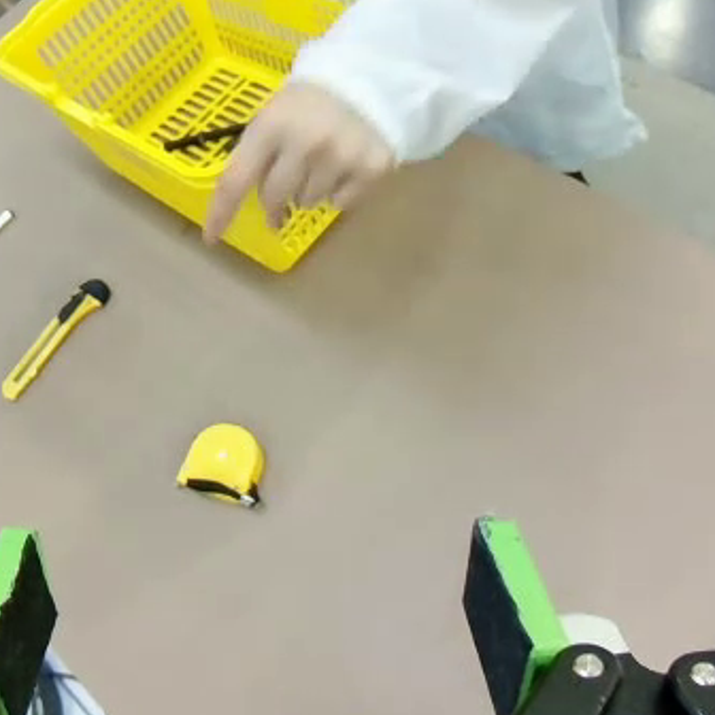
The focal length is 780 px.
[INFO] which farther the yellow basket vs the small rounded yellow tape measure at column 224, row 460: yellow basket
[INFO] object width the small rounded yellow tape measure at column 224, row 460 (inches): 2.4
